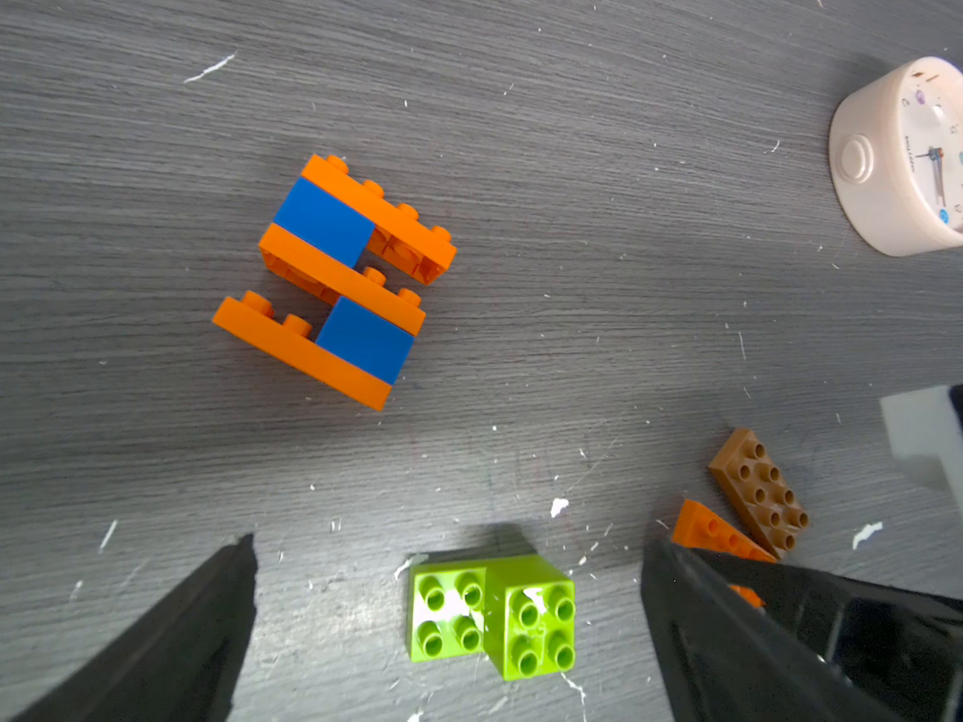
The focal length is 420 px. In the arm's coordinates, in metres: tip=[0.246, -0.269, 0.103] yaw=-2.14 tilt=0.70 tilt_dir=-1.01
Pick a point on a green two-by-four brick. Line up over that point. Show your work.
Green two-by-four brick: pixel (496, 606)
Going straight down, the gripper lands at: (367, 494)
Gap right in the picture ≈ 0.049 m
Gap up in the picture ≈ -0.040 m
Picture right, in the arm's axes = (cos(yaw), sin(yaw)) = (cos(-2.14), sin(-2.14)) = (-0.539, -0.842)
Picture up, in the arm's axes = (-sin(yaw), cos(yaw)) = (0.842, -0.539)
Move = gap right × picture right + gap up × picture up = 0.049 × (-0.539, -0.842) + (-0.040) × (0.842, -0.539) = (-0.060, -0.020) m
New position = tip + move = (0.246, -0.269) + (-0.060, -0.020) = (0.186, -0.289) m
Length of the move = √((-0.060)² + (-0.020)²) = 0.063 m
Lined up before the move (within 0.02 m)? 0.063 ≥ 0.02, so no
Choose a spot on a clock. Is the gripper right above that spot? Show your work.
Clock: pixel (913, 139)
Going straight down, the gripper lands at: (367, 494)
Gap right in the picture ≈ 0.362 m
Gap up in the picture ≈ 0.203 m
Picture right, in the arm's axes = (cos(yaw), sin(yaw)) = (cos(-2.14), sin(-2.14)) = (-0.539, -0.842)
Picture up, in the arm's axes = (-sin(yaw), cos(yaw)) = (0.842, -0.539)
Move = gap right × picture right + gap up × picture up = 0.362 × (-0.539, -0.842) + 0.203 × (0.842, -0.539) = (-0.024, -0.414) m
New position = tip + move = (0.246, -0.269) + (-0.024, -0.414) = (0.222, -0.683) m
Length of the move = √((-0.024)² + (-0.414)²) = 0.415 m
Lined up (within 0.02 m)? 0.415 ≥ 0.02, so no
